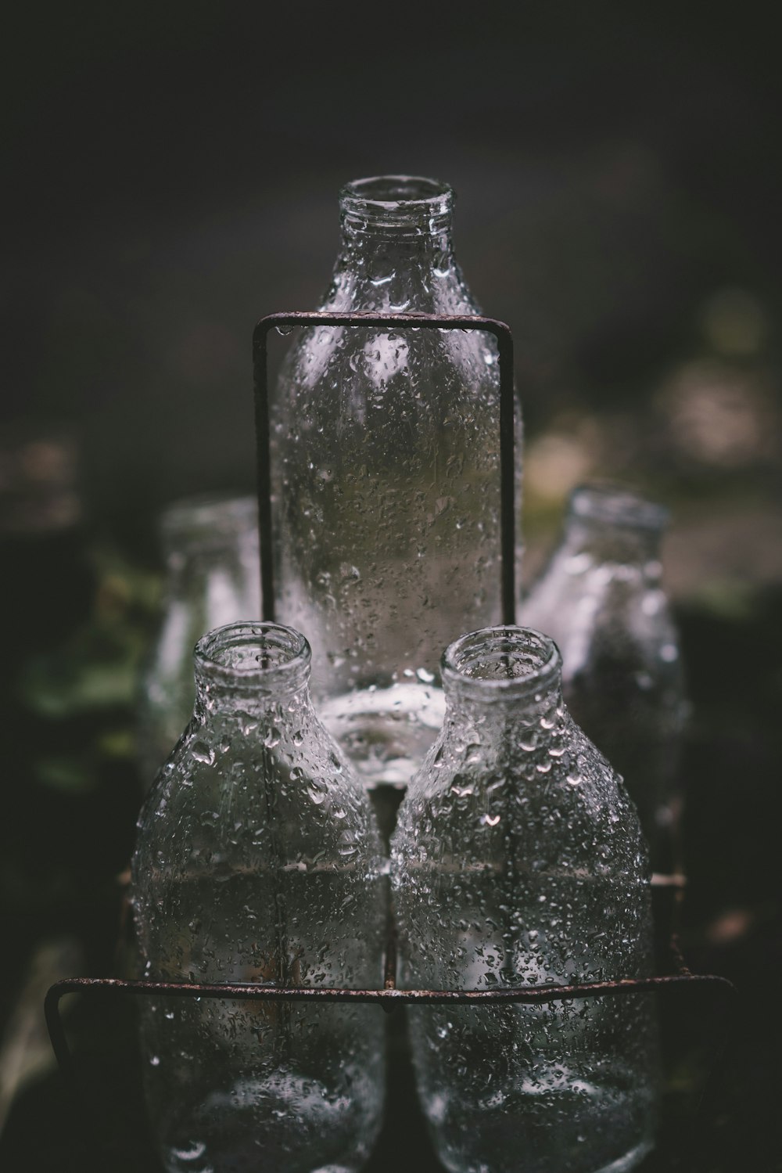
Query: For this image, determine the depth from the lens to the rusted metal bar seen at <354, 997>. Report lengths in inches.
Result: 22.3 in
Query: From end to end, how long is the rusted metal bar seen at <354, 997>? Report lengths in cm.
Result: 21.4 cm
